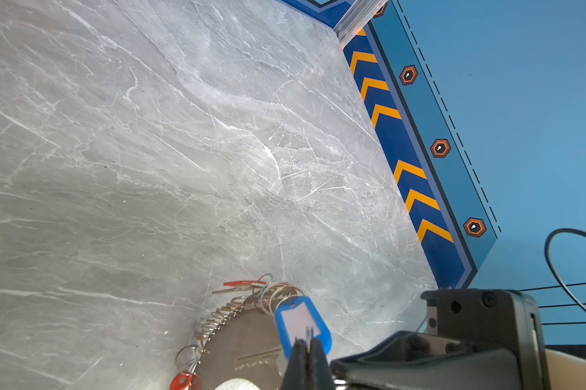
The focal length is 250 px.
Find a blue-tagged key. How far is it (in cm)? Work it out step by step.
Pixel: (298, 318)
Opposite edges: (279, 333), (324, 323)
Apparent span = sqrt((324 - 279)**2 + (333 - 323)**2) = 46 px
Actual span ~ 2.2 cm
Depth = focal length * actual span / apparent span = 250 * 2.2 / 46 = 12.0 cm
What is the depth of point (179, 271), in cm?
25.2
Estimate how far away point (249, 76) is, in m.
0.409
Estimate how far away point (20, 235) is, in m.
0.189
